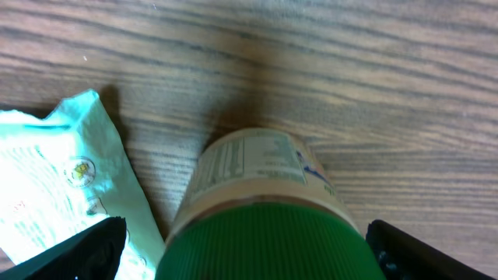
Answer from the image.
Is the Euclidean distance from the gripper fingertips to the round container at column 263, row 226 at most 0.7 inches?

No

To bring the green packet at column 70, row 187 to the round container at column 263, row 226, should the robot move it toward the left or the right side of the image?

Right

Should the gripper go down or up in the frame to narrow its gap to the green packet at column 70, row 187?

Up

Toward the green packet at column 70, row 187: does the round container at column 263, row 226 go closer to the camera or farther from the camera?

Farther

